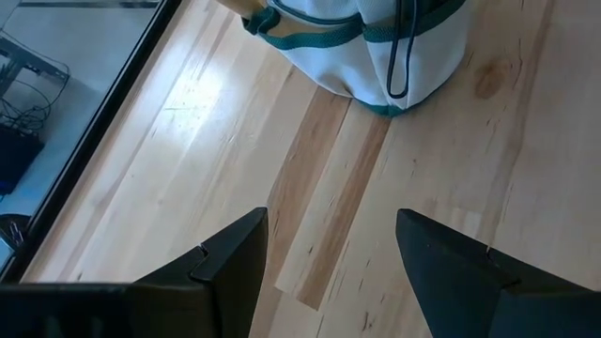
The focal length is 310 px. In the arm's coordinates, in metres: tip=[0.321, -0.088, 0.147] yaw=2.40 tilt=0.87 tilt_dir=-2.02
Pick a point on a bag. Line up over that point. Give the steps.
Bag: pixel (378, 48)
Spot straight below the gripper: (378, 279)
Gap right in the picture ≈ 0.027 m
Gap up in the picture ≈ 0.122 m
Picture right, in the arm's axes = (cos(yaw), sin(yaw)) = (cos(2.40), sin(2.40)) = (-0.737, 0.675)
Picture up, in the arm's axes = (-sin(yaw), cos(yaw)) = (-0.675, -0.737)
Move = gap right × picture right + gap up × picture up = 0.027 × (-0.737, 0.675) + 0.122 × (-0.675, -0.737) = (-0.102, -0.072) m
Goal = tip + move = (0.321, -0.088) + (-0.102, -0.072) = (0.219, -0.160) m
Length of the move = √((-0.102)² + (-0.072)²) = 0.125 m
Already lined up (within 0.02 m)? 0.125 ≥ 0.02, so no
